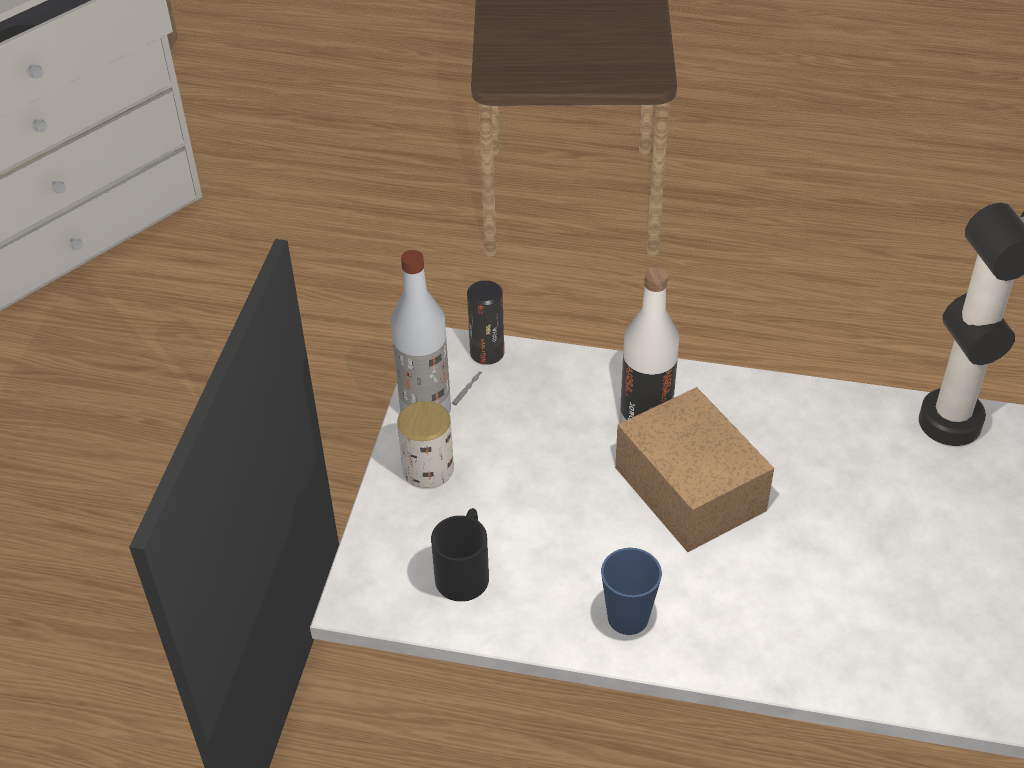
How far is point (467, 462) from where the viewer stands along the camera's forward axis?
2.13m

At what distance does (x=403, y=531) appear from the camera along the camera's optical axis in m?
2.04

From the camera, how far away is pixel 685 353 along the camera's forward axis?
3235 millimetres

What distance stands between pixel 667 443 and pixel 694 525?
12.2 centimetres

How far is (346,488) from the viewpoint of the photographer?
2990 millimetres

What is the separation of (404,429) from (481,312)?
24.6 centimetres

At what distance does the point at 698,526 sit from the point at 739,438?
0.457ft

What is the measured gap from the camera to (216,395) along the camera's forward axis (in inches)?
80.73

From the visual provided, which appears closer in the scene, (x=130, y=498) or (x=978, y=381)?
(x=978, y=381)

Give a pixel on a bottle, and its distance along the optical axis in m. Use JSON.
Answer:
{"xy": [649, 351], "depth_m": 2.005}

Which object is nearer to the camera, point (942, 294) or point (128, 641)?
point (128, 641)

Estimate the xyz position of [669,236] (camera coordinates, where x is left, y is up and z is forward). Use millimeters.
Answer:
(-373, 350, 3500)

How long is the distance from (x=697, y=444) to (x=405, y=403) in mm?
434

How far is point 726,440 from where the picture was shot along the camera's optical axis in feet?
6.63

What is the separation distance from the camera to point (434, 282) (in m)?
3.40

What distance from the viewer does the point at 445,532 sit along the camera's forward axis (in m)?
1.96

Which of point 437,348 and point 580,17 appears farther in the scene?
point 580,17

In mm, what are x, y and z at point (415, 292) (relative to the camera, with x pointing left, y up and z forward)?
(131, 124, 2007)
